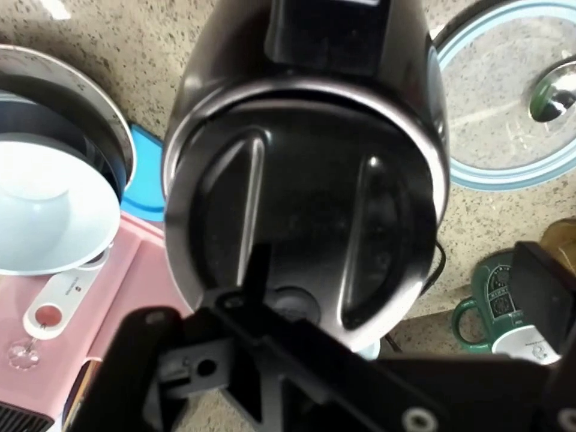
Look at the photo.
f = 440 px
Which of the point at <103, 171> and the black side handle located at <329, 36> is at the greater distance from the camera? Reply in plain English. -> Of the point at <103, 171> and the black side handle located at <329, 36>, the one farther from the camera is the point at <103, 171>.
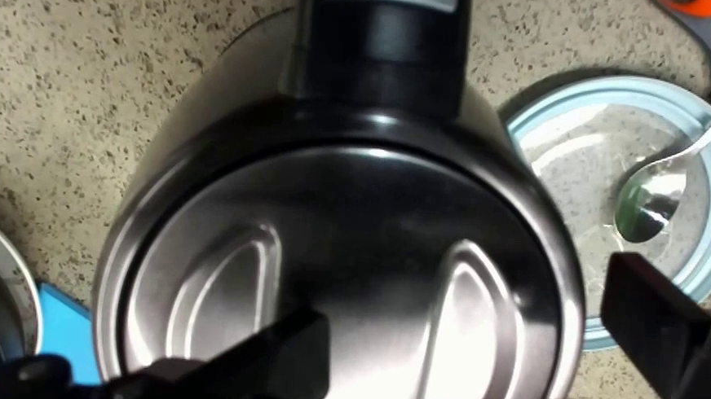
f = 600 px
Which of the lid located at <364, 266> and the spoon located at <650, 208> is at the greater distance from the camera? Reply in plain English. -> Of the lid located at <364, 266> and the spoon located at <650, 208>, the one farther from the camera is the spoon.
